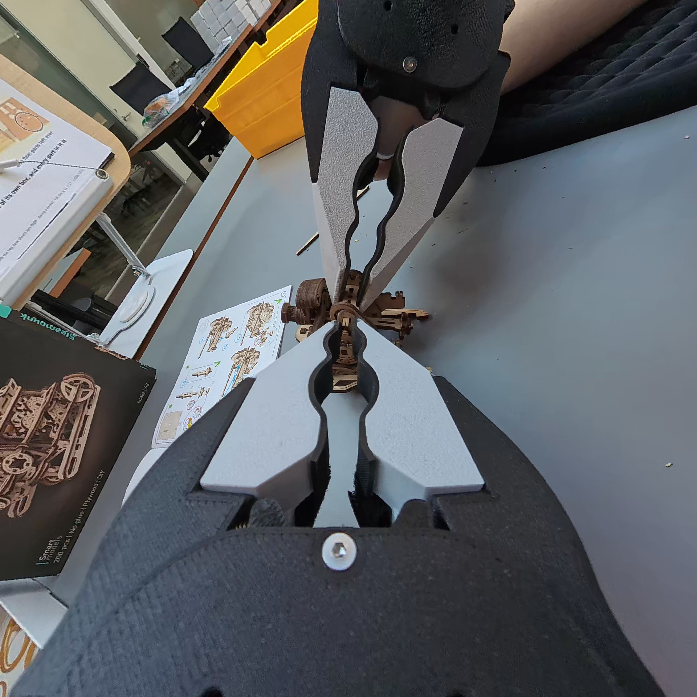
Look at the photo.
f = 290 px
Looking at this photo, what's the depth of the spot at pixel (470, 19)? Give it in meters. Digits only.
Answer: 0.125
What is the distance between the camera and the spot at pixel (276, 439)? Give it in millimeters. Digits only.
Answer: 75
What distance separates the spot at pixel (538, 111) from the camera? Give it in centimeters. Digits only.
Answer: 21.3
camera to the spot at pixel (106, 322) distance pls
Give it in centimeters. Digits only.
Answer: 114.4
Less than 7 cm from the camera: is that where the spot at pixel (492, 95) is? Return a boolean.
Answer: false
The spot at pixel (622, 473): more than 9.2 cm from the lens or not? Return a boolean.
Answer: true
